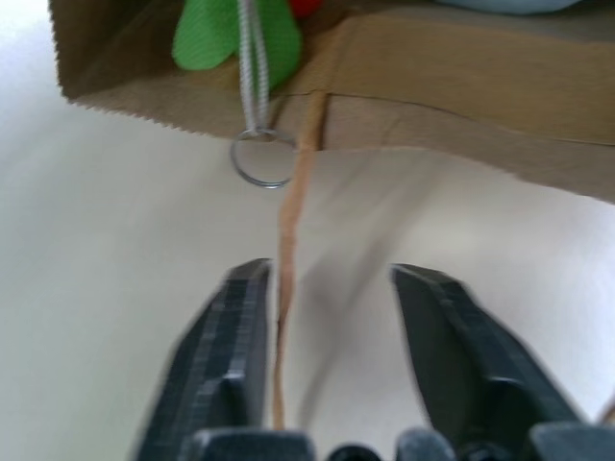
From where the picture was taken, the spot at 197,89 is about 0.130 m away.
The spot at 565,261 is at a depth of 0.124 m.
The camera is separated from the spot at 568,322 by 0.118 m.
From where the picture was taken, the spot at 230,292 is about 0.075 m away.
